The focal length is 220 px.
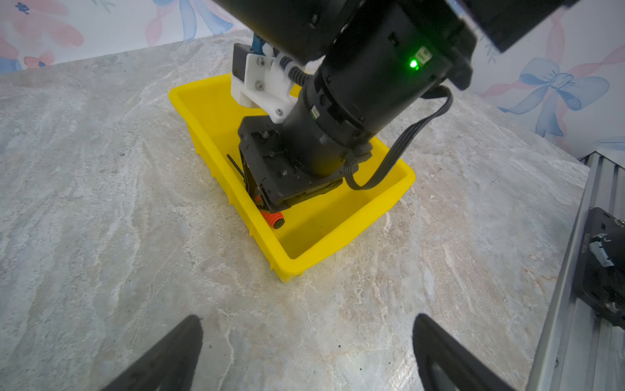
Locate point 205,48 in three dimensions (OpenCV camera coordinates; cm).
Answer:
(-20.0, -27.6, 42.9)

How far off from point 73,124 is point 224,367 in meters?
0.341

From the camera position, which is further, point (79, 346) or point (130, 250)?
point (130, 250)

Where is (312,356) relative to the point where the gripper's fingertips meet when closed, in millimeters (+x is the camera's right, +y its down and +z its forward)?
(5, 83, 106)

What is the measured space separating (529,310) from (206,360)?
0.359 m

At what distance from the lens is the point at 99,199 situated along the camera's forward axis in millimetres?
241

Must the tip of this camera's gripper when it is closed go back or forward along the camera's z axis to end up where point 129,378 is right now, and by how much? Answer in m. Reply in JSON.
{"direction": "back", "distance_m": 0.033}

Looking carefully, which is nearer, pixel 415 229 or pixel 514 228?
pixel 415 229

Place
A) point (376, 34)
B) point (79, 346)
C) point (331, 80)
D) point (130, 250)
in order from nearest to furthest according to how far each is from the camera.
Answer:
point (376, 34)
point (331, 80)
point (79, 346)
point (130, 250)

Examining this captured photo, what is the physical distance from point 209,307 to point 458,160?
1.404 ft

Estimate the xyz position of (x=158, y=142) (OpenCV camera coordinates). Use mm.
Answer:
(-201, -72, 294)

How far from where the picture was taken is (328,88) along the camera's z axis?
0.128 meters

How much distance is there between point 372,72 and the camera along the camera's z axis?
0.361ft

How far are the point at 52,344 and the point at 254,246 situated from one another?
6.75 inches

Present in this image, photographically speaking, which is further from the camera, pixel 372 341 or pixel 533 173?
pixel 533 173

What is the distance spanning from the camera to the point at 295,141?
0.516ft

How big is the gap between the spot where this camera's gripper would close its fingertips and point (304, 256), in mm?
76

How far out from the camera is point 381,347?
21.3 cm

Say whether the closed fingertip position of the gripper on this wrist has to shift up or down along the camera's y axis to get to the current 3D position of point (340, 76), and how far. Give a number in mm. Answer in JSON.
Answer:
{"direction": "up", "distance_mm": 114}

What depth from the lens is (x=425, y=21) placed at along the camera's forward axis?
0.303 ft

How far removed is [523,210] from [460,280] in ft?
0.631

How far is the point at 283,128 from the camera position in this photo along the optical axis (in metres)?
0.165

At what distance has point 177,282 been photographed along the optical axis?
0.695 feet

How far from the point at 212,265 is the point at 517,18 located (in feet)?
0.852

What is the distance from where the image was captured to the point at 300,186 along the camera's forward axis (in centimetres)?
15.7

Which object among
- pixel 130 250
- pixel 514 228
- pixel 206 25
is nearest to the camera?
pixel 130 250

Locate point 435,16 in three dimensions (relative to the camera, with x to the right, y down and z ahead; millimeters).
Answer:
(53, -72, 92)
